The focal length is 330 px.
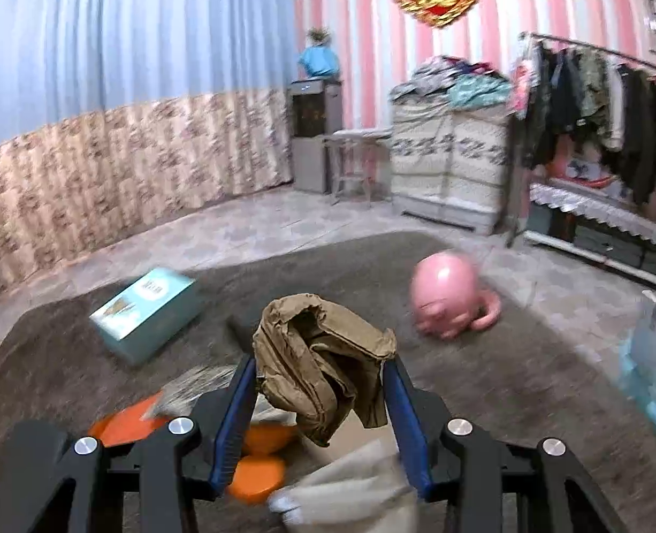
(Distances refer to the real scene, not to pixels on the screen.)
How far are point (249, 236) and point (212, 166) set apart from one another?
945mm

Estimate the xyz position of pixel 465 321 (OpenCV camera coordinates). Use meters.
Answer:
(0.143, 0.056, 0.320)

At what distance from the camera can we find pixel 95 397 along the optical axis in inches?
10.02

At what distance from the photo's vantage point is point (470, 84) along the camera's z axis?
1651mm

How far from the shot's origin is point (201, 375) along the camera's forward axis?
0.273 m

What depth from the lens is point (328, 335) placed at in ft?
0.355

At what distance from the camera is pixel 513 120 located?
159.5 cm

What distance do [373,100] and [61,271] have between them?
271.8cm

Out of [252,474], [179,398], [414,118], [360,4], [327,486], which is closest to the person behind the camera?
[327,486]

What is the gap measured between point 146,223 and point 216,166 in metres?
0.751

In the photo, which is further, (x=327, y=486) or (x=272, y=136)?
(x=272, y=136)

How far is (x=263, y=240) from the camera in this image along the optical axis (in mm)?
1953

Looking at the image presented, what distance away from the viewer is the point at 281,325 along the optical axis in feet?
0.340

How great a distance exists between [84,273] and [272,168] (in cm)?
189.2

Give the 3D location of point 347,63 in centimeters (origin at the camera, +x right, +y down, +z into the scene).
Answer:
(18.2, -179.8, 253.4)

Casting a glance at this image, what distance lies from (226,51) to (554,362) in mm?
2869

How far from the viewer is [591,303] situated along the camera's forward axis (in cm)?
123.0

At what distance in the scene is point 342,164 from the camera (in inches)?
108.57

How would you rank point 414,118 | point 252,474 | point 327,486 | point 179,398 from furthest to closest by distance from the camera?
1. point 414,118
2. point 179,398
3. point 252,474
4. point 327,486

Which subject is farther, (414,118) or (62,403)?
(414,118)

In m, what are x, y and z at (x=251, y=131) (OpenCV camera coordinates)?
(-0.657, -1.174, 2.660)

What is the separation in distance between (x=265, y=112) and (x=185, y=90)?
78.2 cm

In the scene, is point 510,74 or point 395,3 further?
point 395,3
